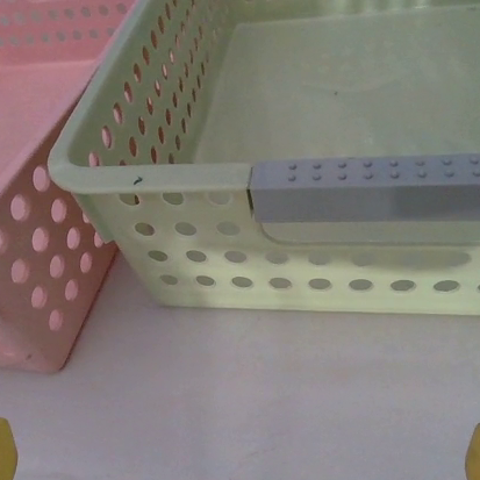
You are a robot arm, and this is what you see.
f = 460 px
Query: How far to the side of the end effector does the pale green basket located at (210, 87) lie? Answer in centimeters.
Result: 1.9 to the left
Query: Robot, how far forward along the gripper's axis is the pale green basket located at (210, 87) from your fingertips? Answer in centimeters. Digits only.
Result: 25.2
